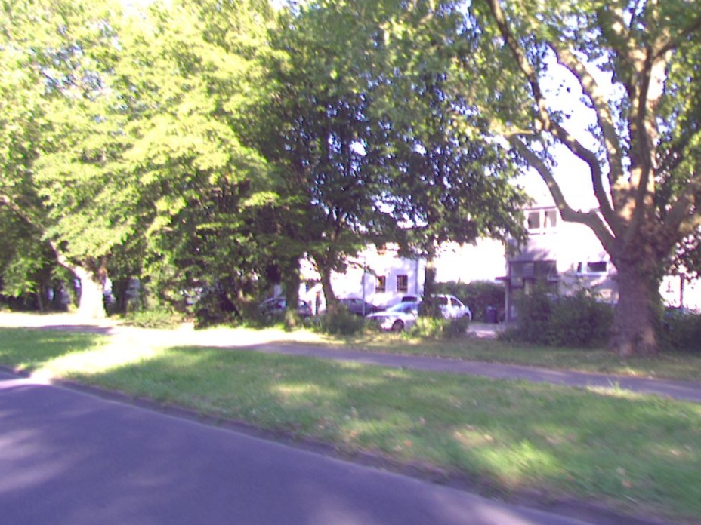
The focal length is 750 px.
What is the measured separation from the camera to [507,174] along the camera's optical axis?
2699cm

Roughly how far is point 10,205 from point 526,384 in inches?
1783

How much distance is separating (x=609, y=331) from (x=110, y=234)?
19.3 meters

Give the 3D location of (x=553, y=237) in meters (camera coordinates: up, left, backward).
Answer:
(1.54, -12.68, -45.77)

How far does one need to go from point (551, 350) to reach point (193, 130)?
42.8 feet

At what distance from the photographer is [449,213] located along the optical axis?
2735 centimetres

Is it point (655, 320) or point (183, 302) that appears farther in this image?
point (183, 302)

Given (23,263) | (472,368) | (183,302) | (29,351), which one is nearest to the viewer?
(472,368)

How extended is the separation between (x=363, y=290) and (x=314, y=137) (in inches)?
1310

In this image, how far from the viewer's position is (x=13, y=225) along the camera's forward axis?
49.8 meters

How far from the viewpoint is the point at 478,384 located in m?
10.8

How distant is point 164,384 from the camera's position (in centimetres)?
1101

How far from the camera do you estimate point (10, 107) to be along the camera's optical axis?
111ft

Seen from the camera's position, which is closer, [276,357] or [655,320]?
[276,357]

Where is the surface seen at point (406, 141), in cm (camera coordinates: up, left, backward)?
(415, -204, -2660)

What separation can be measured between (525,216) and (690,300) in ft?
25.8

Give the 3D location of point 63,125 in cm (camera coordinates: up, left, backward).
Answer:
(534, 1129, -3266)

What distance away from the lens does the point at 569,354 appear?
1635 centimetres

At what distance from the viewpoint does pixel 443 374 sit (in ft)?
38.5

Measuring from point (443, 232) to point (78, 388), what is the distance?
1915 centimetres

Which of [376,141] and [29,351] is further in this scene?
[376,141]

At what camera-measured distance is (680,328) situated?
64.6ft

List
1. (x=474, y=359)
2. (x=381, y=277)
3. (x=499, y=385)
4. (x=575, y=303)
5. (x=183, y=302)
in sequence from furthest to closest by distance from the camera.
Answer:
(x=381, y=277) → (x=183, y=302) → (x=575, y=303) → (x=474, y=359) → (x=499, y=385)
